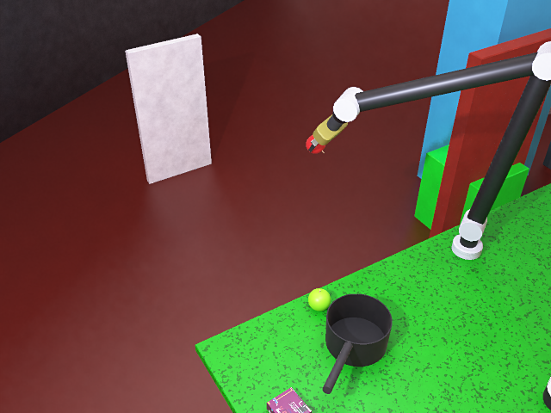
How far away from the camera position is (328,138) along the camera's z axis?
175.8 centimetres

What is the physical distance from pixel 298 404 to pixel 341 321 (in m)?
0.305

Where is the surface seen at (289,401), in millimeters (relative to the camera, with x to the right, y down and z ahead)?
(34, 468, 1432)

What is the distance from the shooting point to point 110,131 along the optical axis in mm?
3926

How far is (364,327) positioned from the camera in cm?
163.8

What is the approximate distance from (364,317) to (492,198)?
502 mm

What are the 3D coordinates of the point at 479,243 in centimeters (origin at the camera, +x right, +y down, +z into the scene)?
(63.5, 11.6, 185.4)

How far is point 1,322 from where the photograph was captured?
2.677 metres

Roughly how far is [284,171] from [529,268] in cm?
193.4

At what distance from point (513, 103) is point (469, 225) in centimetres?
107.7

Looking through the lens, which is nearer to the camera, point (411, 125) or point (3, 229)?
point (3, 229)

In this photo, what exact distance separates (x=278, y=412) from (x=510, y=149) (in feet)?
2.976

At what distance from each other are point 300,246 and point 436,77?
1.649 m

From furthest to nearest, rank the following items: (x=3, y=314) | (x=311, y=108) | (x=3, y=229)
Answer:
(x=311, y=108) > (x=3, y=229) > (x=3, y=314)

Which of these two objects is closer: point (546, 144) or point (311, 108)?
point (546, 144)

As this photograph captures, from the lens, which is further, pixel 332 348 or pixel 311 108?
pixel 311 108

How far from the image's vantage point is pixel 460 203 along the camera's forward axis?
111.59 inches

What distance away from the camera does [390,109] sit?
4.141 meters

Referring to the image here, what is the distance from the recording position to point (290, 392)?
1451 millimetres

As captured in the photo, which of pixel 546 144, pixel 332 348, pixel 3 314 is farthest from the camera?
pixel 546 144

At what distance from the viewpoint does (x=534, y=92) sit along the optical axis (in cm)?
147.6

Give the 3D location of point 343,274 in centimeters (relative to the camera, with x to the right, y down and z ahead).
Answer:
(33.3, 32.9, 290.9)

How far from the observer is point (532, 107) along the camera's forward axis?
150.0 centimetres
